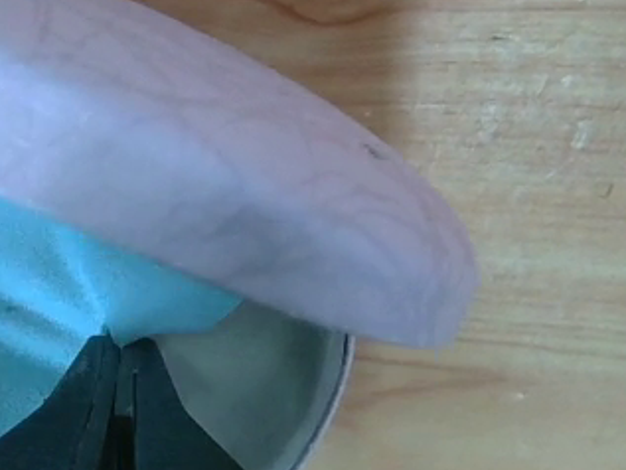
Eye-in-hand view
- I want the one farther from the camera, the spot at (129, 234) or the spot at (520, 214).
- The spot at (520, 214).
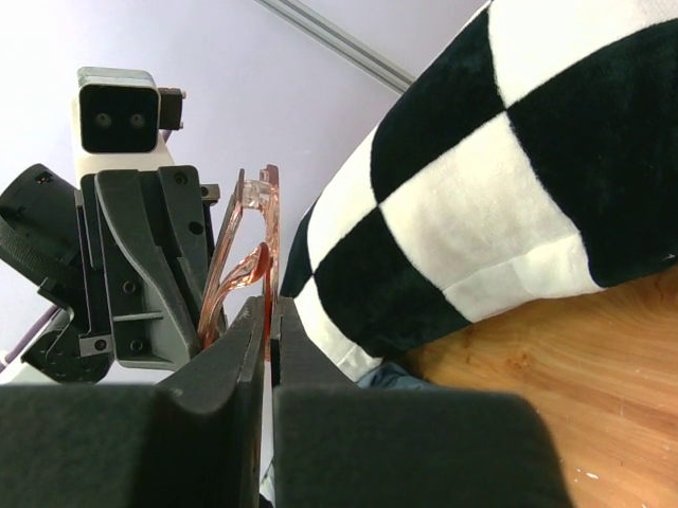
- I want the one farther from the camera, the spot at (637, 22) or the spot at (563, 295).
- The spot at (563, 295).
